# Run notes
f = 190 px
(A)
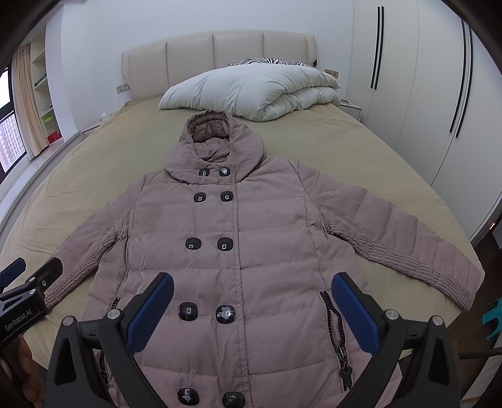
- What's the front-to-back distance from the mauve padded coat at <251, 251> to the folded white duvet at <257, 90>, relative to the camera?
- My estimate is 14.4 inches.
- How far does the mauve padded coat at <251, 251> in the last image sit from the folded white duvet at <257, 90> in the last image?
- Around 26.9 inches.
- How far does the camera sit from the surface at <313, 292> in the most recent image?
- Roughly 10.1 inches from the viewpoint.
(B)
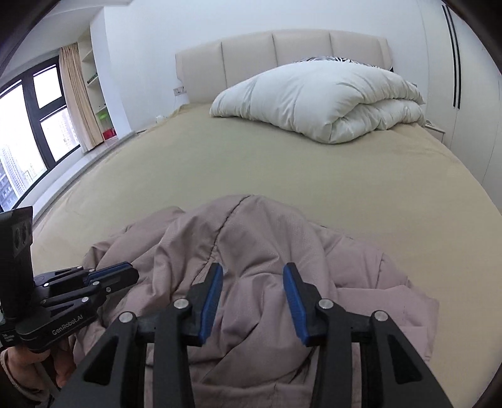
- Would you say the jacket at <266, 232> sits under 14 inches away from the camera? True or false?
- true
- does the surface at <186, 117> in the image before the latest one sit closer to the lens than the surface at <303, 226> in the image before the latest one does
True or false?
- false
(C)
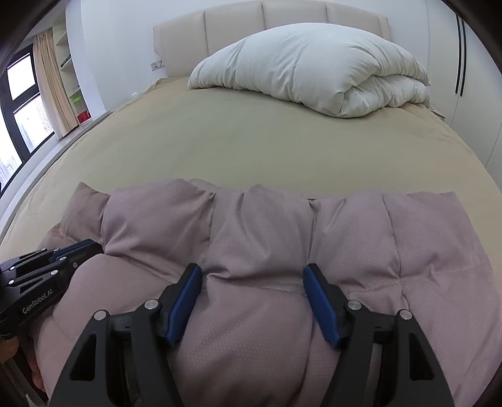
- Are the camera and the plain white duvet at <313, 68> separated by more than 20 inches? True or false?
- false
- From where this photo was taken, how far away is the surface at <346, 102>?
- Somewhere near 12.7 inches.
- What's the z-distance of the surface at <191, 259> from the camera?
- Estimated at 5.0 inches.
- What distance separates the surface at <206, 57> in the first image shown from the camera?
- It's roughly 48.9 inches from the lens.
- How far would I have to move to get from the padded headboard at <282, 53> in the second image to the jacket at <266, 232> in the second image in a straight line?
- Best guess: 62.1 inches.
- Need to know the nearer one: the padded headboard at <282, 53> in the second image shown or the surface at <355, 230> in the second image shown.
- the surface at <355, 230> in the second image shown
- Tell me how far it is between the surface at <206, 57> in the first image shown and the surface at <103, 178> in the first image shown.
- The distance is about 58.6 inches.
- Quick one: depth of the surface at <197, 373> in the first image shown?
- 7.0 inches, roughly.
